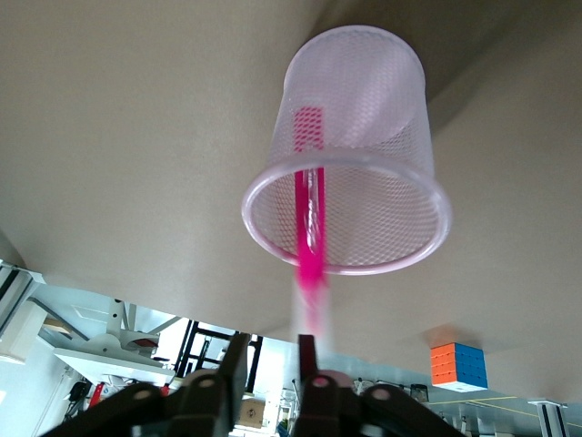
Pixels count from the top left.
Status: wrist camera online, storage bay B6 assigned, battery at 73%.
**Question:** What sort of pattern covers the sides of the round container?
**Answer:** a fine mesh grid

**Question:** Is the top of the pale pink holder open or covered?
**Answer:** open

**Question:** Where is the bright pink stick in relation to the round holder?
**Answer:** The bright pink stick is in the round holder, poking out of its opening.

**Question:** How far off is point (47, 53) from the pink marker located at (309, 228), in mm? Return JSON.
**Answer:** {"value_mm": 191}

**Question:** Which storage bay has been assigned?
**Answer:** bay B6

